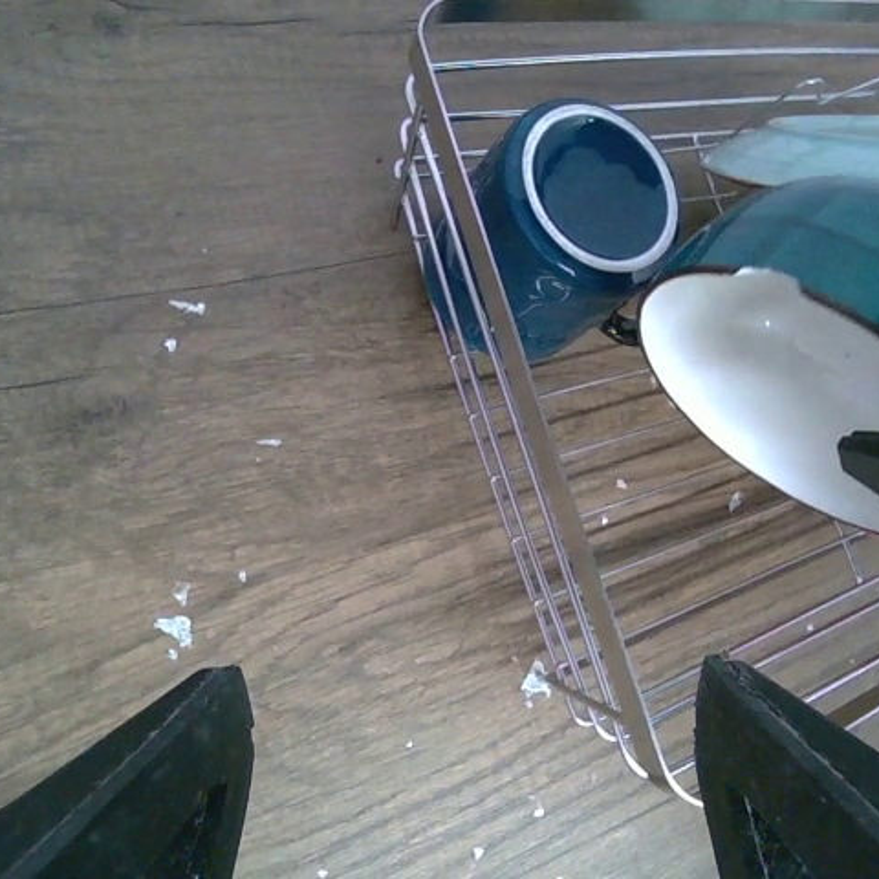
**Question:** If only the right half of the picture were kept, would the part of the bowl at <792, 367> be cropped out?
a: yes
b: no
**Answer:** b

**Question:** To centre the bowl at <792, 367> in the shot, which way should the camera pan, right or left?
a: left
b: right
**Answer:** b

